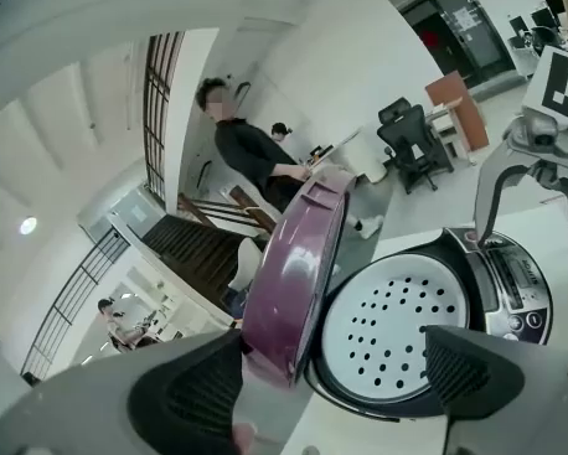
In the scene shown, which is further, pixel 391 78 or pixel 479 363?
pixel 391 78

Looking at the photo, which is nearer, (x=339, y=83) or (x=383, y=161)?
(x=339, y=83)

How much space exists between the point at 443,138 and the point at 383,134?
0.77 metres

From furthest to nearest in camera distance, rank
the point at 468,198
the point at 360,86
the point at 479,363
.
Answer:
1. the point at 360,86
2. the point at 468,198
3. the point at 479,363

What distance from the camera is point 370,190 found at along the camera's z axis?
2420mm

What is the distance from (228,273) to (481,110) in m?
5.21

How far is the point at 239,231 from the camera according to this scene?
420.7 cm

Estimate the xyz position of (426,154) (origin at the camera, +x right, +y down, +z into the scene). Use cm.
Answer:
(146.9, -82.8, 155.8)

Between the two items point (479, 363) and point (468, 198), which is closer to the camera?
point (479, 363)

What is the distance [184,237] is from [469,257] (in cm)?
505.3

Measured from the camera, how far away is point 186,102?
2096mm

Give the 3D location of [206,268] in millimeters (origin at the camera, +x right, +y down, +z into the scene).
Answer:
(-1476, 747, 3496)

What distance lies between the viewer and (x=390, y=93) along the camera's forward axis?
185.1 centimetres

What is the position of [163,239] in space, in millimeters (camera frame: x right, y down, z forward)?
(-3141, 284, 4662)

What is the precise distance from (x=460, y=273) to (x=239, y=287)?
1.36 m

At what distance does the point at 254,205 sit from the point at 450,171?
9.129ft

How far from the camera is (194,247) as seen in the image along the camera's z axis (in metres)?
4.07

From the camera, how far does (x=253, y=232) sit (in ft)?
13.70

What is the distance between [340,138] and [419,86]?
135.7cm

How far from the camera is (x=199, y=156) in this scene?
13.163 ft

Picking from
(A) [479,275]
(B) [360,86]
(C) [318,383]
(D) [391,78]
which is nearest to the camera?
(A) [479,275]

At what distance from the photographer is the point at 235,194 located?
2.92 metres

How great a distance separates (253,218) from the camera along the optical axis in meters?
3.11
